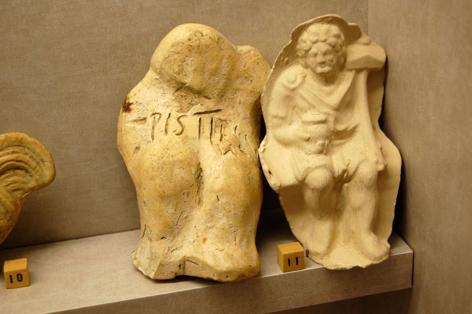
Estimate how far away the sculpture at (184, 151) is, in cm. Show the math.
Edges: (196, 24), (185, 274)
Real size ≈ 17.0 cm
Size in the image = √((196 - 185)² + (274 - 24)²) = 250 px
Focal length ≈ 900 px
Depth = focal length × real size / size in the image = 900 × 17.0 / 250 = 61.2 cm
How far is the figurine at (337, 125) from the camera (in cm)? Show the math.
Edges: (310, 19), (349, 267)
Real size ≈ 17.7 cm
Size in the image = √((349 - 310)² + (267 - 19)²) = 251 px
Depth = focal length × real size / size in the image = 900 × 17.7 / 251 = 63.5 cm
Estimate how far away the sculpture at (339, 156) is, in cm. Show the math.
Edges: (310, 19), (348, 268)
Real size ≈ 17.8 cm
Size in the image = √((348 - 310)² + (268 - 19)²) = 252 px
Depth = focal length × real size / size in the image = 900 × 17.8 / 252 = 63.6 cm
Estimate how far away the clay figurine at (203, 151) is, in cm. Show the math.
Edges: (196, 24), (185, 274)
Real size ≈ 17.0 cm
Size in the image = √((196 - 185)² + (274 - 24)²) = 250 px
Depth = focal length × real size / size in the image = 900 × 17.0 / 250 = 61.2 cm
